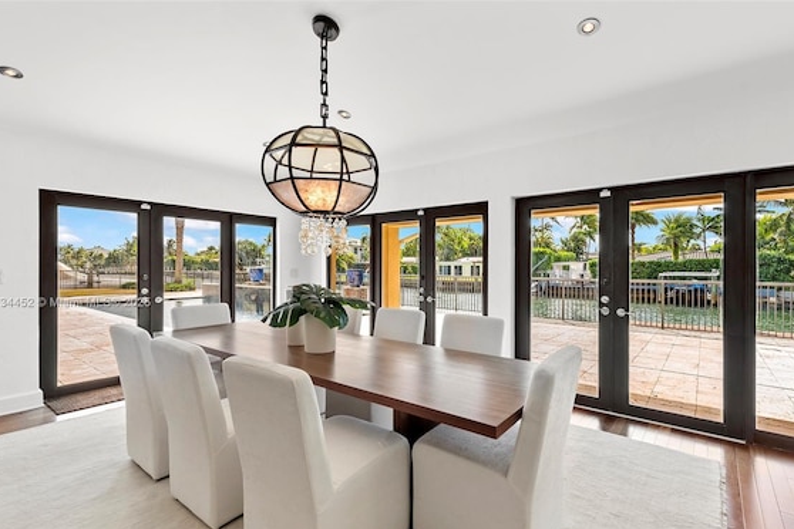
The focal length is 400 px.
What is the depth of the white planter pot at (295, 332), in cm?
281.2
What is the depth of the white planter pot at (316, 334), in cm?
258.8
